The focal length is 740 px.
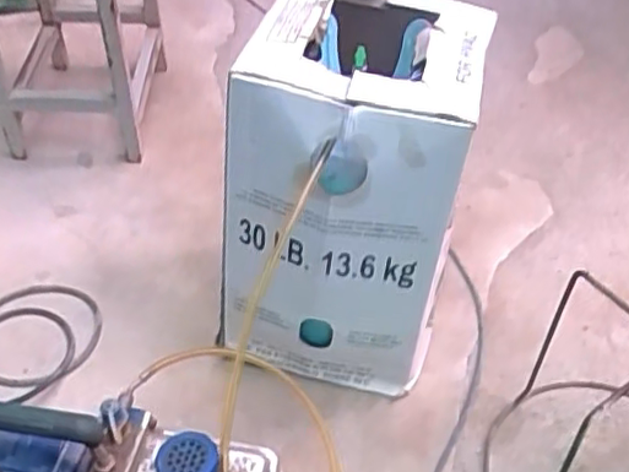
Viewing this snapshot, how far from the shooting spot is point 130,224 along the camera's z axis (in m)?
1.16

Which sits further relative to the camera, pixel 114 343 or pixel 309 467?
pixel 114 343

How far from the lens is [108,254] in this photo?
3.639 ft

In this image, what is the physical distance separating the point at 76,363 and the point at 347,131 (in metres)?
0.50

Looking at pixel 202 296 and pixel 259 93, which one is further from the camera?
pixel 202 296

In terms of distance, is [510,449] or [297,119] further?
[510,449]

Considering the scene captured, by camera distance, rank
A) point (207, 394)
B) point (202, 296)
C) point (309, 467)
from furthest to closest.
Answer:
1. point (202, 296)
2. point (207, 394)
3. point (309, 467)

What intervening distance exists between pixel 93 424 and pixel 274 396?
295 millimetres

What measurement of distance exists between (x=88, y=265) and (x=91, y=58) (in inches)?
16.14

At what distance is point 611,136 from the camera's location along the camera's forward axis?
1.33 m

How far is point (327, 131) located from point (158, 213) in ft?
1.76

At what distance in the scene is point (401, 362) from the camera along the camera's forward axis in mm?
876

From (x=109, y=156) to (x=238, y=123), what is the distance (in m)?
0.56

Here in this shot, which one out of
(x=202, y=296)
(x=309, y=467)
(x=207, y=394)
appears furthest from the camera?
(x=202, y=296)

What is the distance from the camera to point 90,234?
1.13 meters

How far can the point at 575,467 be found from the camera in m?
0.85

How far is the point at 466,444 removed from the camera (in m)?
0.87

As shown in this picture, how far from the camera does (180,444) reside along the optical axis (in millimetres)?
634

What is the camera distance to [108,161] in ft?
4.00

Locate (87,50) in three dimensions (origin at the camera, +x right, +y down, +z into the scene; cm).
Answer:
(-39.3, -32.0, 130.8)

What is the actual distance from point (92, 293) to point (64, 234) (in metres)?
0.14

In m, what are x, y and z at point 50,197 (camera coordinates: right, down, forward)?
(-0.422, -0.060, 1.197)

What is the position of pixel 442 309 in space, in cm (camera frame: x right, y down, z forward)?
(18.0, 10.4, 103.1)
